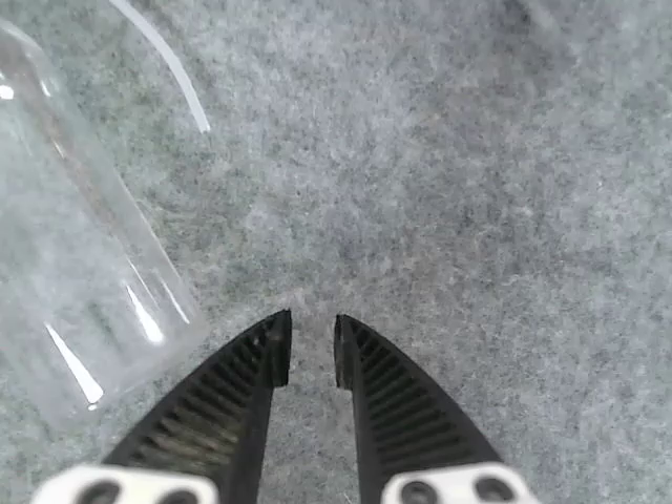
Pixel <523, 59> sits 147 millimeters from the camera.
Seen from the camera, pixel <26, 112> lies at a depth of 133 millimeters.
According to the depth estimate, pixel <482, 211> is 150 millimeters from the camera.
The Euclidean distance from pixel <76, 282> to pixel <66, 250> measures 10 millimeters.
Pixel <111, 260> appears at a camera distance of 138 millimeters.
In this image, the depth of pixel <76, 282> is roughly 138 millimeters.
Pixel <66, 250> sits 137 millimeters from the camera.
